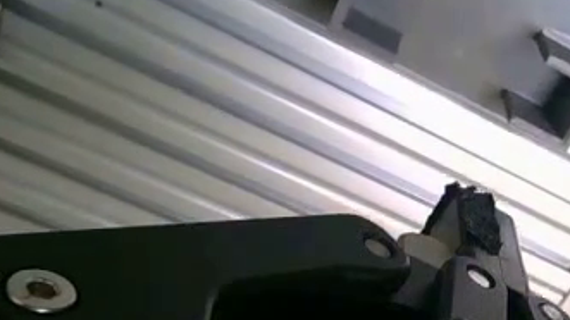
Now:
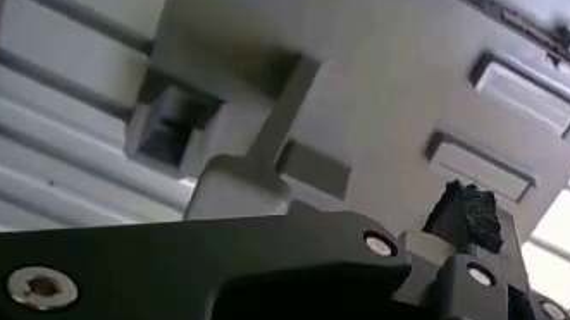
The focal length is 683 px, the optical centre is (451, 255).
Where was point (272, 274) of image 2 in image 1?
on the gripper
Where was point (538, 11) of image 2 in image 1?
out of view
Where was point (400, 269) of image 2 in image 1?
on the gripper
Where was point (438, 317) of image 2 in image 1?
on the gripper
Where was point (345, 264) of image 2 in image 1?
on the gripper
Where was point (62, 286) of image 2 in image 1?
on the gripper
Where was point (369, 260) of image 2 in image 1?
on the gripper
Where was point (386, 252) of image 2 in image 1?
on the gripper
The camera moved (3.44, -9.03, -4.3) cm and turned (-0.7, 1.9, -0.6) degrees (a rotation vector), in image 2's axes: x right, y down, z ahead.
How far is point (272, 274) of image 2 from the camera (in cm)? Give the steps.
In image 1: it moves with the camera, so can't triangulate
Estimated depth ≈ 9.0 cm
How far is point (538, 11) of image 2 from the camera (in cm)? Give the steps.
In image 1: out of view, so can't triangulate
Estimated depth ≈ 31.8 cm
